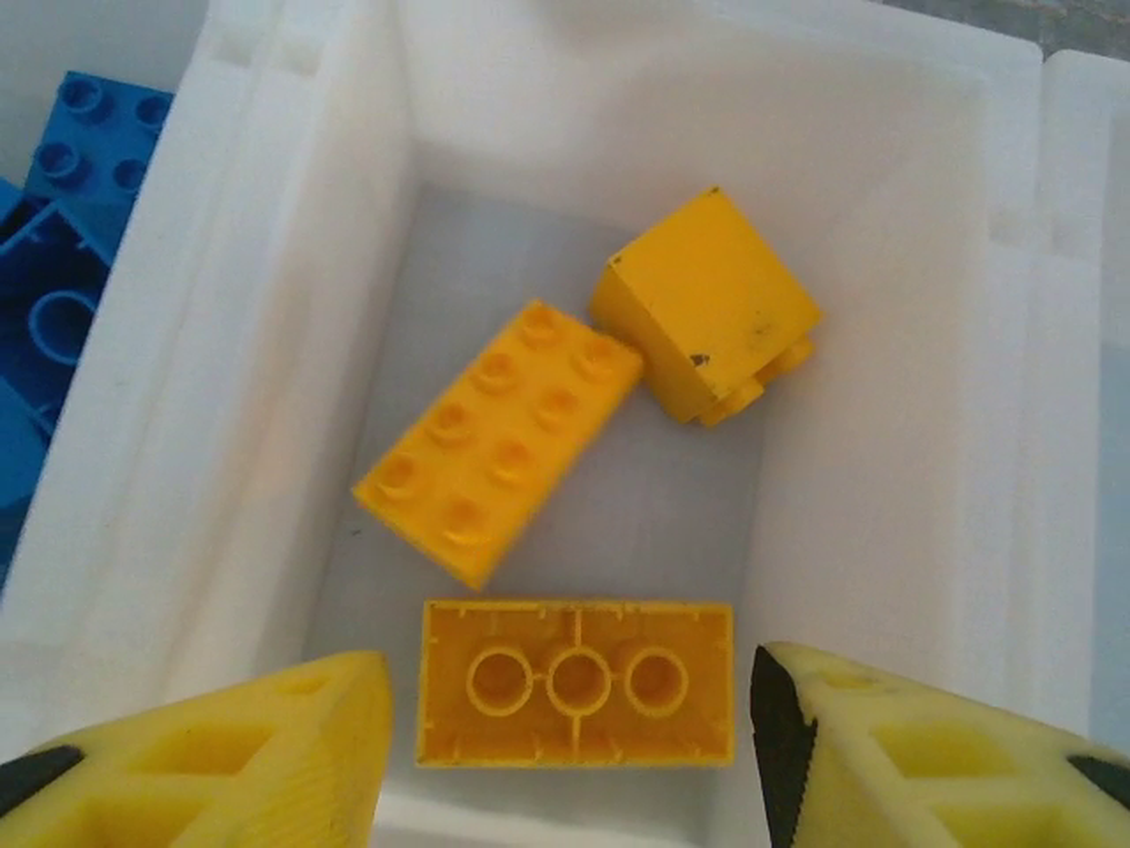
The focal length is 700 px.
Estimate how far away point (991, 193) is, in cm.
10.9
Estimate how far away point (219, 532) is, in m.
0.096
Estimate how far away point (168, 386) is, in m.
0.092
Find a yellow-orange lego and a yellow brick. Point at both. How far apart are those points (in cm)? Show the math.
Yellow-orange lego: pixel (527, 681), depth ≈ 13.7 cm
Yellow brick: pixel (468, 476), depth ≈ 13.9 cm
Gap in the image plane ≈ 4.2 cm
Depth gap = 13.9 - 13.7 = 0.2 cm
Distance = √(gap in the image plane² + depth gap²) = √(4.2² + 0.2²) = 4.2 cm
